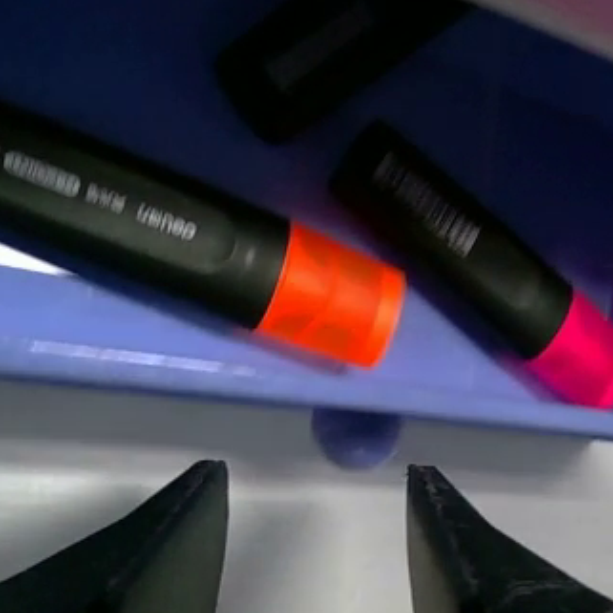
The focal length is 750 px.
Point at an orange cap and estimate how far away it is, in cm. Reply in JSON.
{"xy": [337, 304], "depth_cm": 17.5}
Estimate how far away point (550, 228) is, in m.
0.231
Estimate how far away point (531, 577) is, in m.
0.088
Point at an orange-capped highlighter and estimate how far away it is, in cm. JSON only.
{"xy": [0, 165], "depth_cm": 14.4}
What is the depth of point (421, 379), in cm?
21.1
